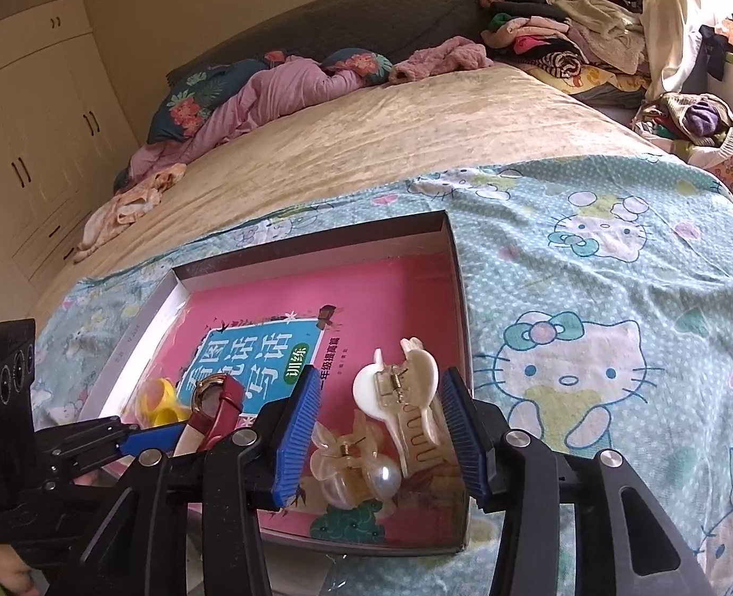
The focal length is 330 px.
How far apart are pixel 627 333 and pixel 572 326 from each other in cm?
3.8

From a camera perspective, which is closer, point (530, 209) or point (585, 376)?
point (585, 376)

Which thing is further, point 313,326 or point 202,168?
point 202,168

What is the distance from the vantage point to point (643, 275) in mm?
175

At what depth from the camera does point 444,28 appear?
130.7 centimetres

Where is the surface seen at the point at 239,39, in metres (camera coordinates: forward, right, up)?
(1.499, -0.844, 1.657)

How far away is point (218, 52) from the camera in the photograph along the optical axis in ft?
5.090

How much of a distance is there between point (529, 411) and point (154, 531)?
0.539ft

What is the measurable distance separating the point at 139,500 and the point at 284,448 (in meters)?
0.043

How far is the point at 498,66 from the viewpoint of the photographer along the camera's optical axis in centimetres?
98.2

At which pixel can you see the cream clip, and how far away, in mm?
(405, 398), 139 mm

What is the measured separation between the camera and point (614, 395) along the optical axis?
0.130 metres

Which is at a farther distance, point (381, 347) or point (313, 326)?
point (313, 326)

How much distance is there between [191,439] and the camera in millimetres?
160

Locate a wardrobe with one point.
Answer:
(26,131)

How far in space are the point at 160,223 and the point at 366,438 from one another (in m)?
0.742

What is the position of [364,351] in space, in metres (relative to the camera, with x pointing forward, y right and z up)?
(0.210, -0.002, -0.035)

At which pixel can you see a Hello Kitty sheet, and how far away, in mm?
(597, 360), 148 mm

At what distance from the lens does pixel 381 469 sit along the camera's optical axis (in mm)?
128

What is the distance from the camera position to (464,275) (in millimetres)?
235
